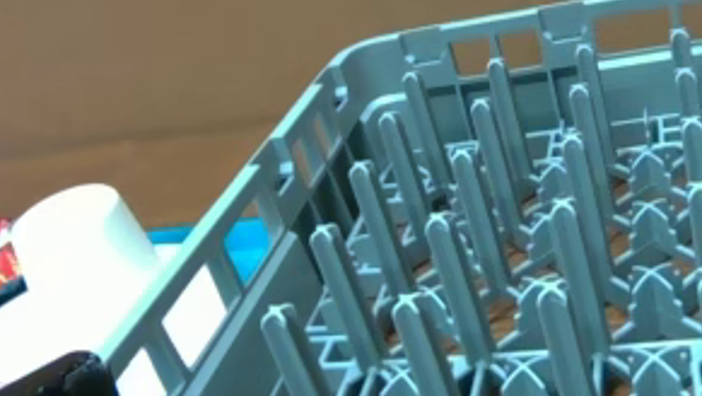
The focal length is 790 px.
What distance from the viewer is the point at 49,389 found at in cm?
9.1

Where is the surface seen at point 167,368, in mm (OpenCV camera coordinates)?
(-70, 66, 334)

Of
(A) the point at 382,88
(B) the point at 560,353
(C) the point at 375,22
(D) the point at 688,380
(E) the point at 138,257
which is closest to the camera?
(B) the point at 560,353

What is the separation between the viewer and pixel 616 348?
32.9 cm

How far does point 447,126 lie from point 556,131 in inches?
2.98

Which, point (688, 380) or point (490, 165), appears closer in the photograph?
point (688, 380)

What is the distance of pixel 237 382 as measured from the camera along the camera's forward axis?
36.2cm

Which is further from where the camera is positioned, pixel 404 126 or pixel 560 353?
pixel 404 126

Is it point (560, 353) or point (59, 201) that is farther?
point (59, 201)

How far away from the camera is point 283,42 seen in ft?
2.29

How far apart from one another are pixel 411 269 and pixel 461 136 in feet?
0.42

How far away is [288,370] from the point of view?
326 mm

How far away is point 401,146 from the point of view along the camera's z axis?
0.49 m

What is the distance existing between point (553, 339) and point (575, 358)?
12mm

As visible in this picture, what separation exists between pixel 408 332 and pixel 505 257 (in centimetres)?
12.6

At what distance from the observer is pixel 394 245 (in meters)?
0.41

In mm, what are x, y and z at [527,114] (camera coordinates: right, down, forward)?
(118, -55, 512)

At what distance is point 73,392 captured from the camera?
95mm

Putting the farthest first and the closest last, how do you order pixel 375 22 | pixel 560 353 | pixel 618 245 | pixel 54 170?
1. pixel 54 170
2. pixel 375 22
3. pixel 618 245
4. pixel 560 353

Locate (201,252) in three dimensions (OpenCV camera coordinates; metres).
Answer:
(-0.062, 0.022, 0.358)

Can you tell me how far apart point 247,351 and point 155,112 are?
1.550 ft

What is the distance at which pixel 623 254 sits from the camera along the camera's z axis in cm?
38.7

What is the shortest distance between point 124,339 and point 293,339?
6.1cm
